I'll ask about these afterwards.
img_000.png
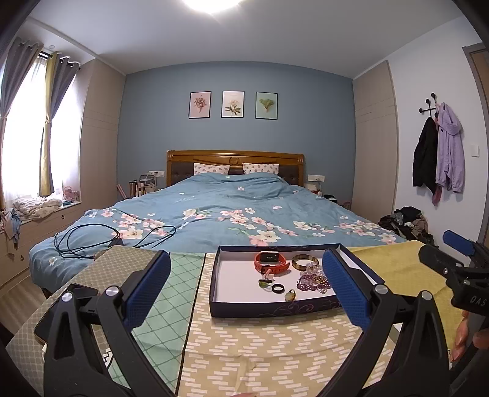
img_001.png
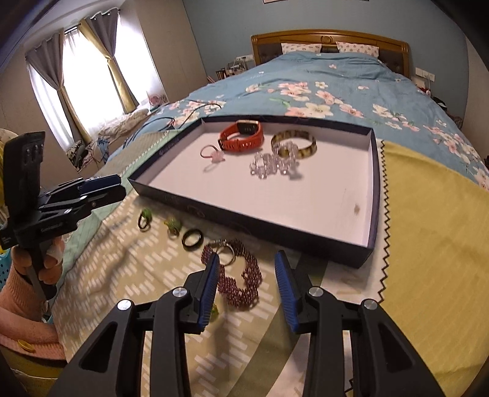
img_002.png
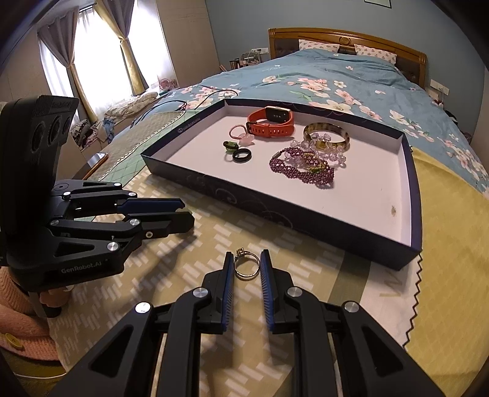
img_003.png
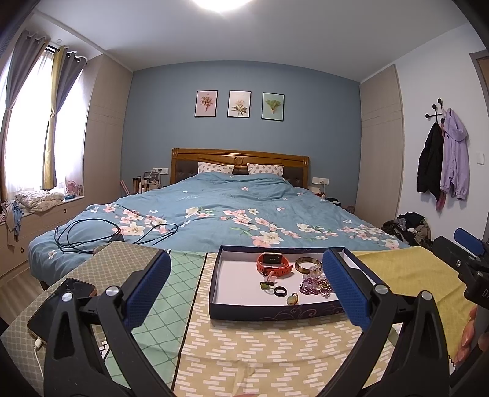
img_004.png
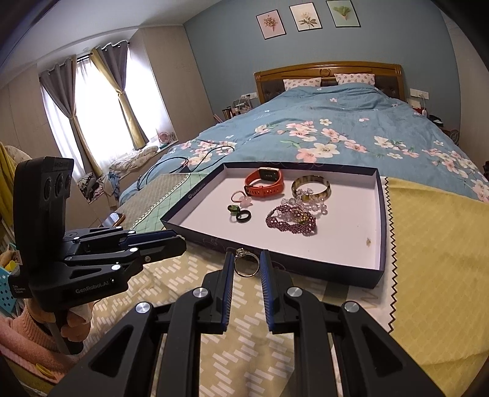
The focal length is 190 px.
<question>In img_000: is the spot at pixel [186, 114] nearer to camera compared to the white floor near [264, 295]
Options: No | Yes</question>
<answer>No</answer>
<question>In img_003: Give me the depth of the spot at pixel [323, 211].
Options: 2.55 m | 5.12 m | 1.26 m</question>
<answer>1.26 m</answer>
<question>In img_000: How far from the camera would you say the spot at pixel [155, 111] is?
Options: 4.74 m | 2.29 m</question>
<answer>2.29 m</answer>
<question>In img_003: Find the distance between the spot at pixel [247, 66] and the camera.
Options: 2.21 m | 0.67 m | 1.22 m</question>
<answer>2.21 m</answer>
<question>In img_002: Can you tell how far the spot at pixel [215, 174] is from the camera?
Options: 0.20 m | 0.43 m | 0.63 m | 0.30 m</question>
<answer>0.20 m</answer>
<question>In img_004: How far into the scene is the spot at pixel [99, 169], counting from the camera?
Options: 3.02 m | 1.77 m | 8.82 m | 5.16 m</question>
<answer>1.77 m</answer>
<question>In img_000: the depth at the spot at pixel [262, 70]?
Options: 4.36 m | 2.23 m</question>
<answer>2.23 m</answer>
